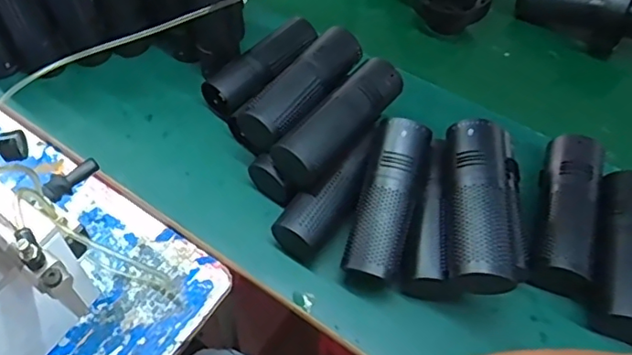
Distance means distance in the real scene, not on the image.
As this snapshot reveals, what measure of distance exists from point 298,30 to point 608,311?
433mm

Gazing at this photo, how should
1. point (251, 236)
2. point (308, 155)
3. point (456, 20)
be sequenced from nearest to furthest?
point (308, 155)
point (251, 236)
point (456, 20)

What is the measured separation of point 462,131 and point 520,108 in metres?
0.276

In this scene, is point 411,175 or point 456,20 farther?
point 456,20

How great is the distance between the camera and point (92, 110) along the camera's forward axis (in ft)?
2.244

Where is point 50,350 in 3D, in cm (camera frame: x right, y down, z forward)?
(-26.9, 17.6, 54.1)

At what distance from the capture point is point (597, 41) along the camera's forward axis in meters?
0.791

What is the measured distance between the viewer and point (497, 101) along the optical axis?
0.828m

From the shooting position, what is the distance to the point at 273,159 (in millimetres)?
589

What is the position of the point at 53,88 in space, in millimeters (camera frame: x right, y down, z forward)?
(-354, -120, 702)

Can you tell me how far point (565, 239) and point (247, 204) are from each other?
1.045ft

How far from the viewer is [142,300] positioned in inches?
22.81

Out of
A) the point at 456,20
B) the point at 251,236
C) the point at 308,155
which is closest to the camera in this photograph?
the point at 308,155

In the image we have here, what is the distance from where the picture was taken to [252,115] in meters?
0.577

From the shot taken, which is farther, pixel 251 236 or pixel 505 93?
pixel 505 93

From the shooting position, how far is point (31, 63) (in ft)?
2.261

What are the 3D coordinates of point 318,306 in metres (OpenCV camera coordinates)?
(-0.001, 0.130, 0.580)

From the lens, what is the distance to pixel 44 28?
2.133ft

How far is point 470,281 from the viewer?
0.531 meters

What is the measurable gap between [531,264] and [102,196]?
1.523ft

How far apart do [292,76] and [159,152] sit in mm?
197

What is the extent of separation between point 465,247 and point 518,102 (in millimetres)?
360

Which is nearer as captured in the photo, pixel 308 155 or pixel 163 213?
pixel 308 155
